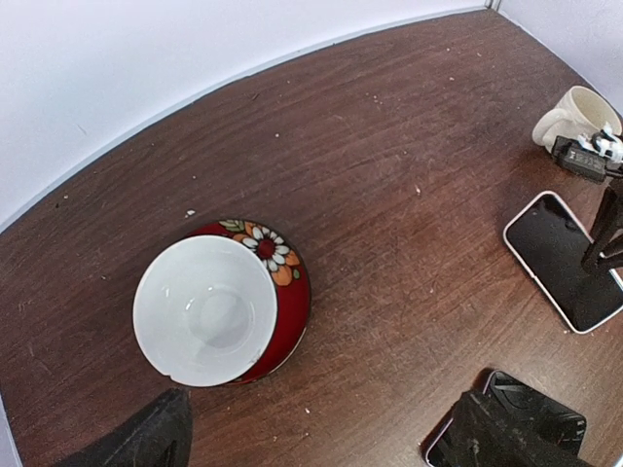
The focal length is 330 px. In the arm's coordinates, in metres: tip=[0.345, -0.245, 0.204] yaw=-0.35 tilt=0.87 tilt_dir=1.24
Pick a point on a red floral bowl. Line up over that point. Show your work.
Red floral bowl: at (279, 258)
Going straight down, the gripper lands at: (329, 397)
Error right in the picture ≈ -0.046 m
Error up in the picture ≈ 0.127 m
Picture right, in the arm's axes = (cos(yaw), sin(yaw)) = (cos(-0.35), sin(-0.35)) = (0.939, -0.343)
Picture up, in the arm's axes = (-sin(yaw), cos(yaw)) = (0.343, 0.939)
Move = error right × picture right + error up × picture up = -0.046 × (0.939, -0.343) + 0.127 × (0.343, 0.939) = (0.000, 0.135) m
New position = tip + move = (0.345, -0.245) + (0.000, 0.135) = (0.345, -0.110) m
Distance to move = √(0.000² + 0.135²) = 0.135 m
Lined up before the move (within 0.02 m)? 0.135 ≥ 0.02, so no
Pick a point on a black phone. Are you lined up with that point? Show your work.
Black phone: at (546, 235)
Going straight down, the gripper lands at: (329, 397)
Error right in the picture ≈ 0.247 m
Error up in the picture ≈ 0.150 m
Picture right, in the arm's axes = (cos(yaw), sin(yaw)) = (cos(-0.35), sin(-0.35)) = (0.939, -0.343)
Picture up, in the arm's axes = (-sin(yaw), cos(yaw)) = (0.343, 0.939)
Move = error right × picture right + error up × picture up = 0.247 × (0.939, -0.343) + 0.150 × (0.343, 0.939) = (0.283, 0.056) m
New position = tip + move = (0.345, -0.245) + (0.283, 0.056) = (0.628, -0.189) m
Distance to move = √(0.283² + 0.056²) = 0.288 m
Lined up (within 0.02 m)? 0.288 ≥ 0.02, so no
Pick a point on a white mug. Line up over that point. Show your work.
White mug: at (576, 122)
Going straight down, the gripper lands at: (329, 397)
Error right in the picture ≈ 0.314 m
Error up in the picture ≈ 0.277 m
Picture right, in the arm's axes = (cos(yaw), sin(yaw)) = (cos(-0.35), sin(-0.35)) = (0.939, -0.343)
Picture up, in the arm's axes = (-sin(yaw), cos(yaw)) = (0.343, 0.939)
Move = error right × picture right + error up × picture up = 0.314 × (0.939, -0.343) + 0.277 × (0.343, 0.939) = (0.390, 0.152) m
New position = tip + move = (0.345, -0.245) + (0.390, 0.152) = (0.735, -0.093) m
Distance to move = √(0.390² + 0.152²) = 0.419 m
Lined up before the move (within 0.02 m)? 0.419 ≥ 0.02, so no
